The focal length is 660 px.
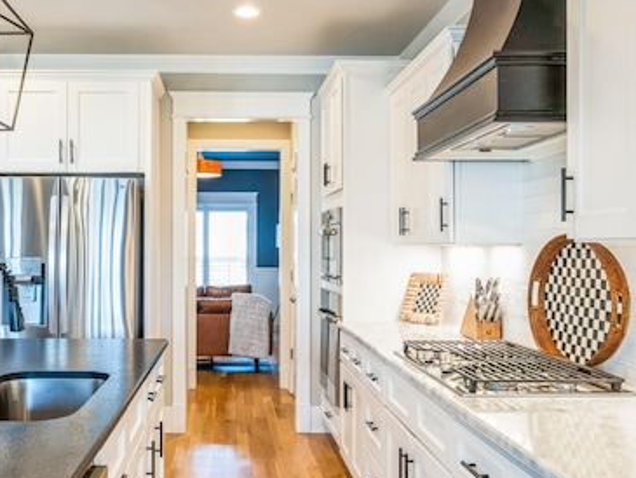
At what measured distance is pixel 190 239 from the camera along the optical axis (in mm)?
5871

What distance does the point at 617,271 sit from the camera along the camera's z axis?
7.46ft

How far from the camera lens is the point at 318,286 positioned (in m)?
4.79

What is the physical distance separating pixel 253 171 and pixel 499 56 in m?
8.57

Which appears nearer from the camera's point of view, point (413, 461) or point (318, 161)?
point (413, 461)

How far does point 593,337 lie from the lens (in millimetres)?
2424

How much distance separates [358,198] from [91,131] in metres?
1.75

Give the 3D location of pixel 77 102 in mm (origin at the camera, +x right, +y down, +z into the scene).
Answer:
(-1546, -882, 4078)

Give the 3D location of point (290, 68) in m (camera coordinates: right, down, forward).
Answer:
(-0.21, -1.19, 4.65)

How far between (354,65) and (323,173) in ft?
3.13

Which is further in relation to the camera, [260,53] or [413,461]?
[260,53]

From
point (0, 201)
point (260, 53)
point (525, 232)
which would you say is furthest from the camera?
point (260, 53)

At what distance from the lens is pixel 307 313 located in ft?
15.8

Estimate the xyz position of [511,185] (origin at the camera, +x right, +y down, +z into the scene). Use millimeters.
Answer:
(836, -233, 3030)

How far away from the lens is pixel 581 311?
2.52 meters

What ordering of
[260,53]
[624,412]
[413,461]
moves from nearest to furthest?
[624,412], [413,461], [260,53]

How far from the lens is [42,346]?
2597 millimetres

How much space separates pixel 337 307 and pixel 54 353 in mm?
2099

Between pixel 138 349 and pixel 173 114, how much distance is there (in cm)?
250

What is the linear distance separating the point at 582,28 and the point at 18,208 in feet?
10.3

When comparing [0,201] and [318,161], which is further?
[318,161]

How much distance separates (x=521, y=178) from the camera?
3.02 meters

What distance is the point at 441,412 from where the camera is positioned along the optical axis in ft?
6.83
